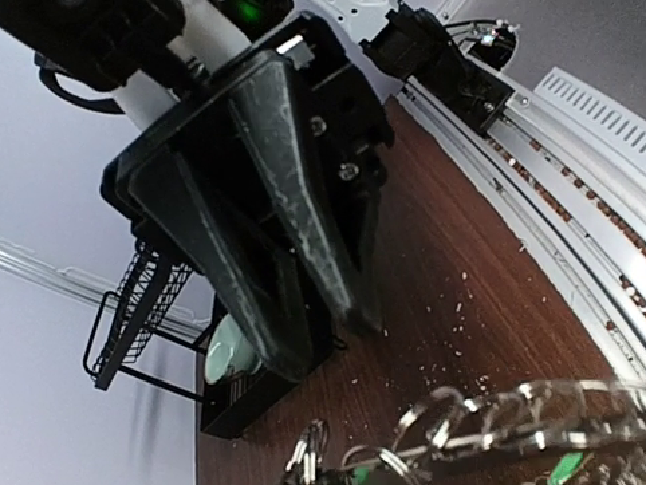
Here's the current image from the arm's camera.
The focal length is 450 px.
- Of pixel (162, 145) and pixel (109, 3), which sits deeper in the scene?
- Pixel (162, 145)
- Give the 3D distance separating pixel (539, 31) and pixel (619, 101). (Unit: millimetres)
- 174 mm
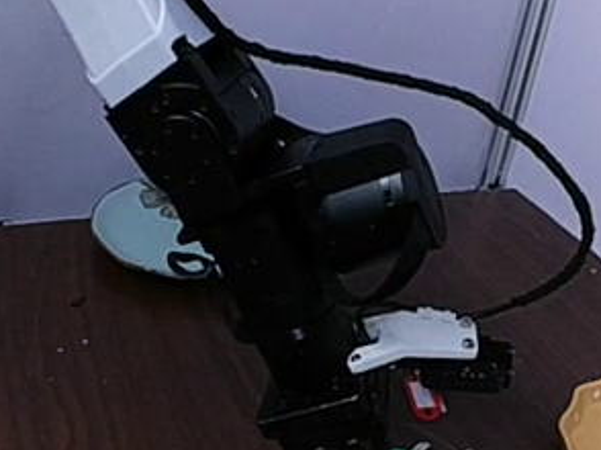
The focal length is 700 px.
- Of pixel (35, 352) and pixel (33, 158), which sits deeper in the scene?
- Pixel (33, 158)
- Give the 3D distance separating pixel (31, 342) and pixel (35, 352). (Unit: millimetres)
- 14 mm
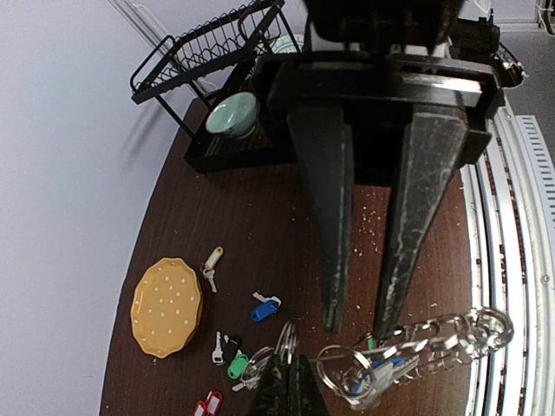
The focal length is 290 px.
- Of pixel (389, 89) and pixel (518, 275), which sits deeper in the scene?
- Pixel (518, 275)
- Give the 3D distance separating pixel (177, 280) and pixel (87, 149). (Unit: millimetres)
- 371 mm
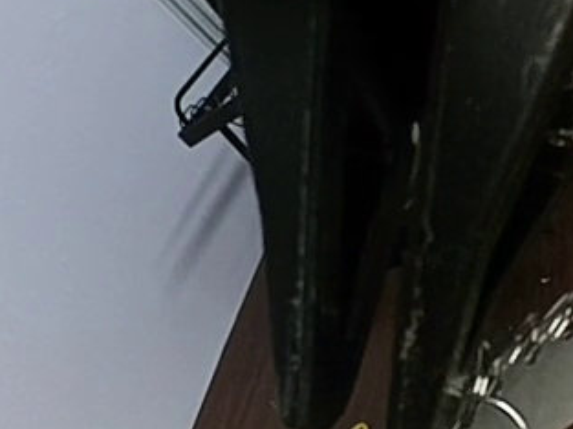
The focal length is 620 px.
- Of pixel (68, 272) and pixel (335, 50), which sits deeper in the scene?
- Pixel (68, 272)
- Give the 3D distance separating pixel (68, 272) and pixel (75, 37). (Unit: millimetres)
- 323 mm
